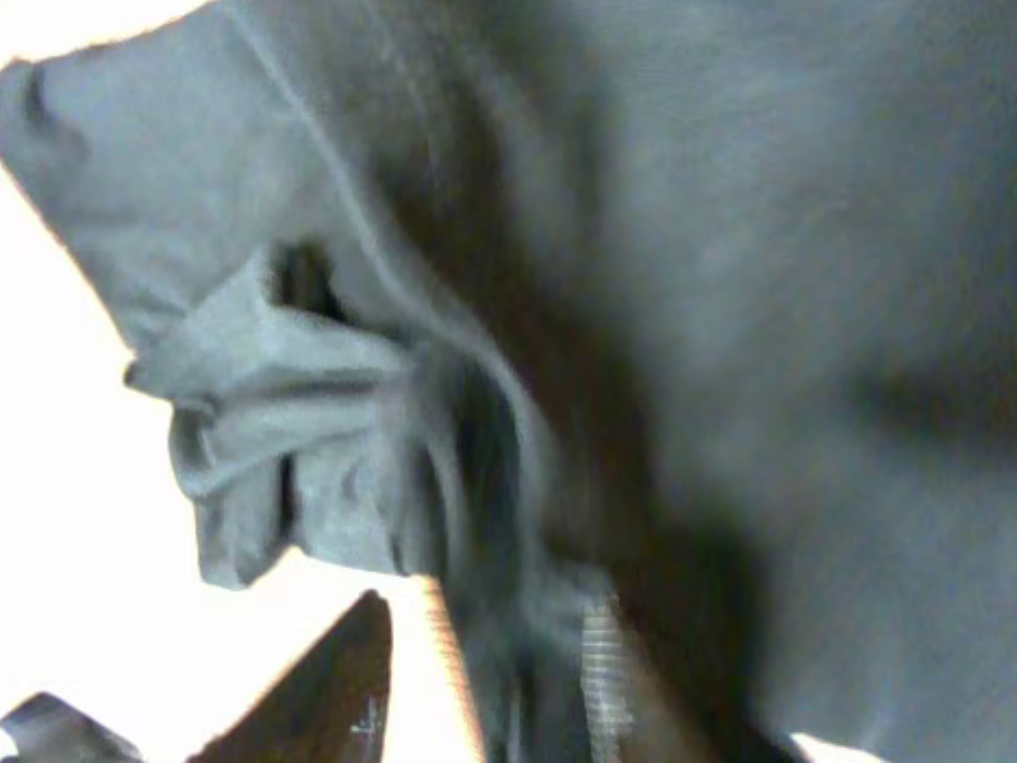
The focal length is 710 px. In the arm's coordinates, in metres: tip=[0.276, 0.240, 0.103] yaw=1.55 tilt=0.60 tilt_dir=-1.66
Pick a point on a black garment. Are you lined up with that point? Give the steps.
Black garment: at (746, 231)
Going straight down, the gripper lands at: (729, 382)
Gap right in the image ≈ -0.002 m
Gap up in the image ≈ 0.036 m
Image right, in the arm's axes = (cos(yaw), sin(yaw)) = (cos(1.55), sin(1.55)) = (0.021, 1.000)
Image up, in the arm's axes = (-sin(yaw), cos(yaw)) = (-1.000, 0.021)
Move = gap right × image right + gap up × image up = -0.002 × (0.021, 1.000) + 0.036 × (-1.000, 0.021) = (-0.036, -0.001) m
New position = tip + move = (0.276, 0.240) + (-0.036, -0.001) = (0.240, 0.239) m
Distance to move = √((-0.036)² + (-0.001)²) = 0.036 m
Lined up (within 0.02 m)? 0.036 ≥ 0.02, so no
